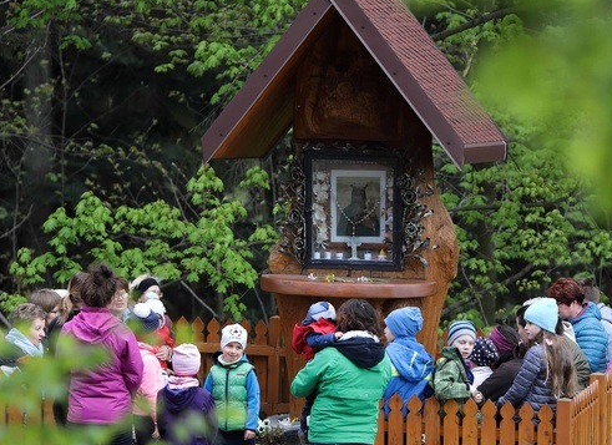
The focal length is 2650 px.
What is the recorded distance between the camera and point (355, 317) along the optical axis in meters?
15.5

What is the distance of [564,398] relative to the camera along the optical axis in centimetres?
1743

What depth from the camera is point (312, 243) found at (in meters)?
24.9

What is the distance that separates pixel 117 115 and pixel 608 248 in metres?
15.5

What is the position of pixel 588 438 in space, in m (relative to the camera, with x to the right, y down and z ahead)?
(1.95, 1.49, 18.26)

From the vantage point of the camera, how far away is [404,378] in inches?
726

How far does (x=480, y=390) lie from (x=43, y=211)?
25806 millimetres

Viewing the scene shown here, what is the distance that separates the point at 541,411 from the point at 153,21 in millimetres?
18350

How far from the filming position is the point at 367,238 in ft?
81.2

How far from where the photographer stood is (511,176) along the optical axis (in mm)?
31705

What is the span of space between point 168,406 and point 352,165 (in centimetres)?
793

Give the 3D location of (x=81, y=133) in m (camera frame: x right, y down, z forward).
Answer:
(-3.93, -1.55, 46.29)

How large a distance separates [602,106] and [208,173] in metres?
26.6

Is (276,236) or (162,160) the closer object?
(276,236)

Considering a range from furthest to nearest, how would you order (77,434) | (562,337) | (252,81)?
(252,81), (562,337), (77,434)

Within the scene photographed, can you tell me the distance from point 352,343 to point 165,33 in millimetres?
20541

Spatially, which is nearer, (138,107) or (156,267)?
(156,267)

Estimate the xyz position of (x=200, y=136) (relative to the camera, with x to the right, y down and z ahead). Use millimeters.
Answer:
(-1716, -1393, 42848)

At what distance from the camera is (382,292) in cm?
2301

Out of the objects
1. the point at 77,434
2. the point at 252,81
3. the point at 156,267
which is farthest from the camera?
the point at 156,267

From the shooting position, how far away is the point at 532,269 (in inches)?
1491

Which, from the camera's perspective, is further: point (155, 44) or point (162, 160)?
point (162, 160)

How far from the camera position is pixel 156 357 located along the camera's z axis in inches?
741
